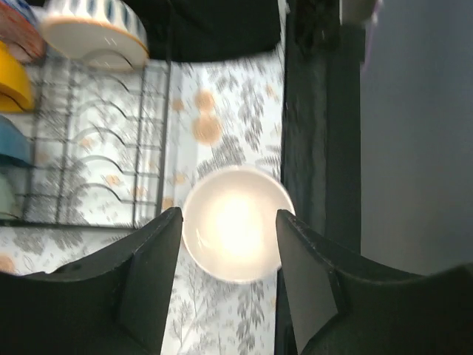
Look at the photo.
How far do the arm's fingertips sit from the blue bowl near (15, 147)?
Options: 590 millimetres | 283 millimetres
=> 283 millimetres
